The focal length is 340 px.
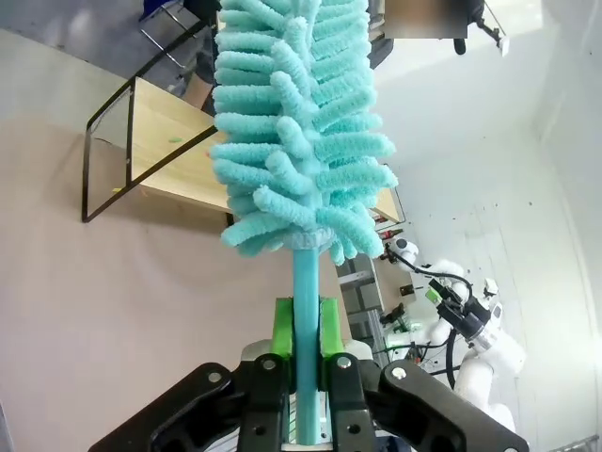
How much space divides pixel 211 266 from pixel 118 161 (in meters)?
0.31

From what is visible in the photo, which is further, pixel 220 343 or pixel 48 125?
pixel 220 343

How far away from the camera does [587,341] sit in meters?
2.50

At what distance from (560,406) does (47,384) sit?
4.23 m

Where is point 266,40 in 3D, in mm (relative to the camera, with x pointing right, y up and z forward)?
(-13, 72, 115)

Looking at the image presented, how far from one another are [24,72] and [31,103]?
0.17 metres

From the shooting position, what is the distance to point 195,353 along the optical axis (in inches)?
24.52

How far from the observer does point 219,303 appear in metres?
0.73

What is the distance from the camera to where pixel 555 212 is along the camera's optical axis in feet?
9.33

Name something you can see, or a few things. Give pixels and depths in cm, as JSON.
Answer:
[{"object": "duster", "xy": [296, 132], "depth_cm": 11.0}]

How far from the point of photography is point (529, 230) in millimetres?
3011

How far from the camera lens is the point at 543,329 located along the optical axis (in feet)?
9.27

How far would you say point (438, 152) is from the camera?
3508 mm

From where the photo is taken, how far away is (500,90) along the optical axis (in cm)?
237.1

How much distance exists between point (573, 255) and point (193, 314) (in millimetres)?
3641

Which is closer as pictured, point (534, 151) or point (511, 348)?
point (511, 348)

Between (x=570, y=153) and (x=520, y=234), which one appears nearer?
(x=570, y=153)

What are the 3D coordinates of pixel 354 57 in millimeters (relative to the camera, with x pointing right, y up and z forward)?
(20, 65, 115)
